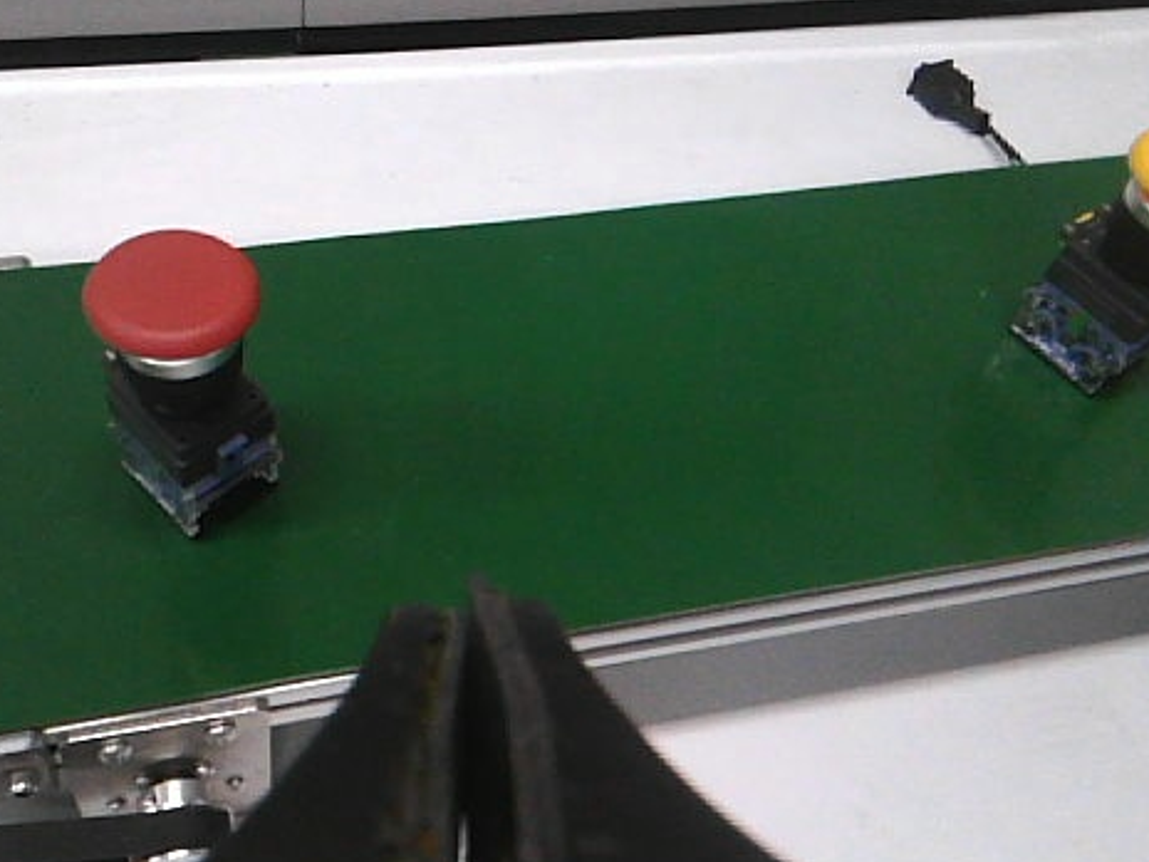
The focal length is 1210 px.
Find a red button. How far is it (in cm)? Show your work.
Location: (174, 293)
Edge pixels: (82, 294), (258, 294)
Apparent span = 258 - 82 = 176 px
Actual span: about 3.7 cm
Distance from the camera = focal length * actual span / apparent span = 1210 * 3.7 / 176 = 25.4 cm
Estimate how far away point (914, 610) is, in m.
0.341
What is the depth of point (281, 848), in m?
0.074
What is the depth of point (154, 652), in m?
0.297
